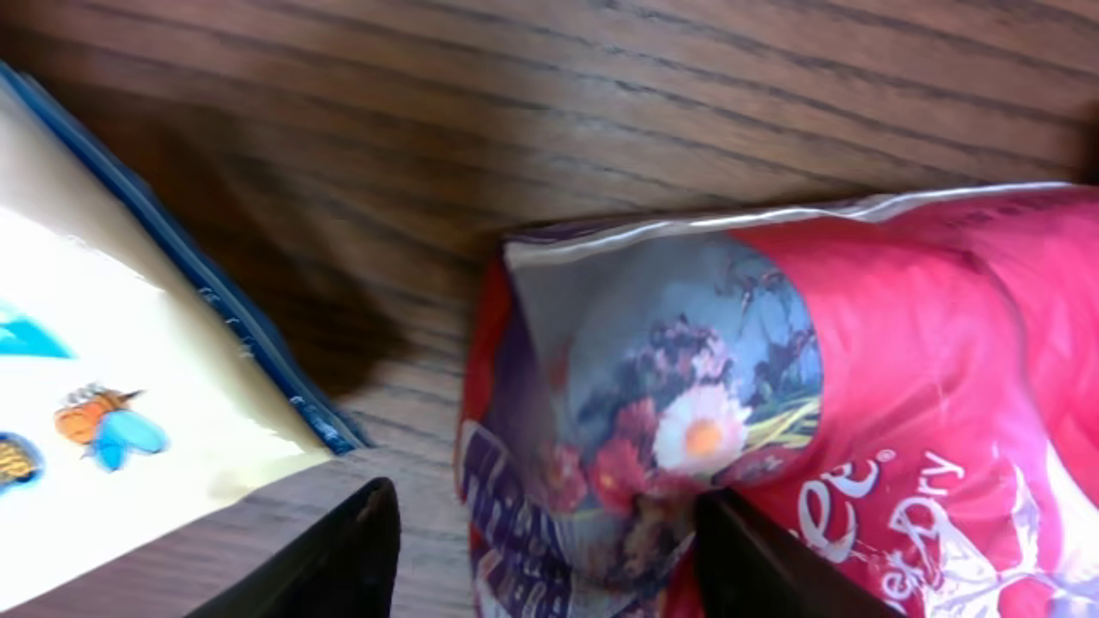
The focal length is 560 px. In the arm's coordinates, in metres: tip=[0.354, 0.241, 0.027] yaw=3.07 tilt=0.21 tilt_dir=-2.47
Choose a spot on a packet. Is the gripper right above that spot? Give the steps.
Packet: at (165, 412)
Going straight down, the gripper lands at: (543, 511)
Offset right in the image ~ -0.068 m
Offset up in the image ~ 0.011 m
Image right, in the arm's axes = (cos(yaw), sin(yaw)) = (cos(3.07), sin(3.07)) = (-0.997, 0.072)
Image up, in the arm's axes = (-sin(yaw), cos(yaw)) = (-0.072, -0.997)
Move = offset right * image right + offset up * image up = -0.068 * (-0.997, 0.072) + 0.011 * (-0.072, -0.997) = (0.067, -0.016) m
New position = tip + move = (0.354, 0.241) + (0.067, -0.016) = (0.421, 0.225) m
Distance to move = sqrt(0.067**2 + (-0.016)**2) = 0.069 m
Lined up (within 0.02 m)? 0.069 >= 0.02, so no
